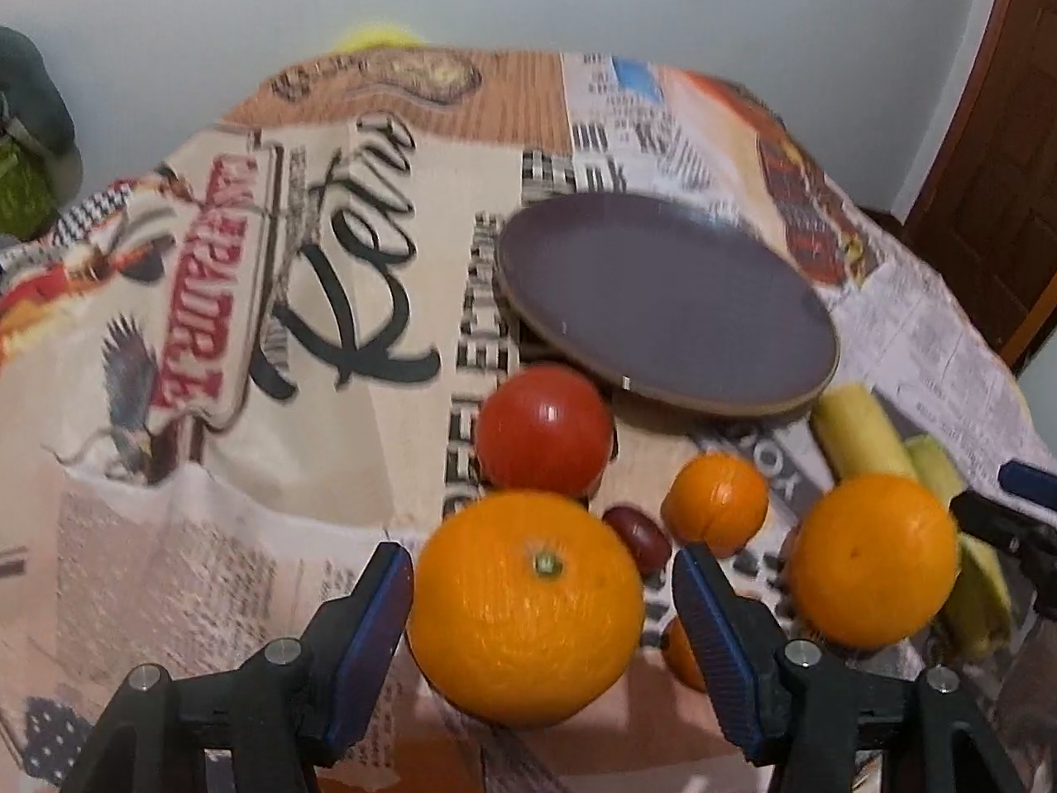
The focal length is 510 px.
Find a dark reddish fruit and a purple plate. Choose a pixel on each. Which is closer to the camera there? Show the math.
Dark reddish fruit: at (648, 543), depth ≈ 16.7 cm
Purple plate: at (661, 297), depth ≈ 26.8 cm
Depths: 16.7 < 26.8
Closer to the camera: dark reddish fruit
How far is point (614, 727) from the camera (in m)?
0.133
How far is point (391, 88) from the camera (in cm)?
38.1
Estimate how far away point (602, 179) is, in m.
0.367
